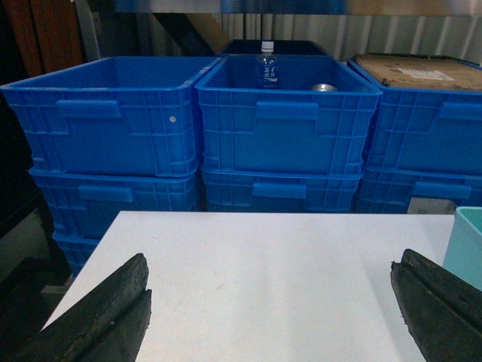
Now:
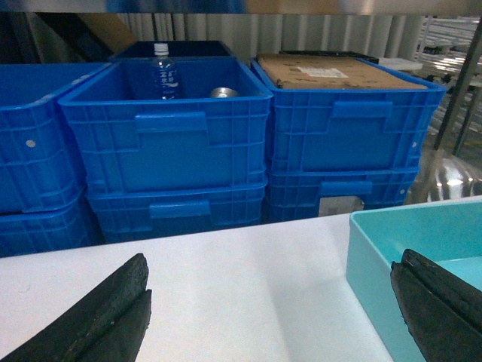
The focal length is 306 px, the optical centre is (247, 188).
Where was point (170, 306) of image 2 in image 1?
[275, 269]
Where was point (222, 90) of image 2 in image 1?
[322, 86]
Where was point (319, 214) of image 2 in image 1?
[408, 213]
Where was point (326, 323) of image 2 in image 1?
hidden
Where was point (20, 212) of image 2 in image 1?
[153, 175]
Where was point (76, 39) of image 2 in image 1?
[182, 36]
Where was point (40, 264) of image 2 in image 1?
[164, 220]
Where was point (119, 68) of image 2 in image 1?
[227, 62]
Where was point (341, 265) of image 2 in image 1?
[436, 259]
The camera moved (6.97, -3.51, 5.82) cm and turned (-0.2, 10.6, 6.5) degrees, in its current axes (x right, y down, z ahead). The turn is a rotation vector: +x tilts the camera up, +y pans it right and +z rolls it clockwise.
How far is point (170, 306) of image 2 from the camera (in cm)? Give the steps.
Same point in image 1: (275, 269)
Lens distortion: small
Corrected for the turn = (275, 269) rotated by (0.2, -10.6, -6.5) degrees = (227, 267)
Disparity in x = 227 − 170 = 57 px
Pixels from centre = 227 − 247 = -20 px
Depth = (focal length × move right − pixels from centre × move ahead) ÷ disparity = (306 × 6.97 − (-20) × 5.82) ÷ 57 = (2132.82 − (-116.4)) ÷ 57 = 2249.22 ÷ 57 = 39.5 cm
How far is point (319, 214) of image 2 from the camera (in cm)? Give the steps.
Same point in image 1: (408, 213)
Lens distortion: small
Corrected for the turn = (408, 213) rotated by (0.2, -10.6, -6.5) degrees = (343, 196)
Disparity in x = 343 − 319 = 24 px
Pixels from centre = 343 − 247 = 96 px
Depth = (focal length × move right − pixels from centre × move ahead) ÷ disparity = (306 × 6.97 − 96 × 5.82) ÷ 24 = (2132.82 − 558.72) ÷ 24 = 1574.1 ÷ 24 = 65.6 cm
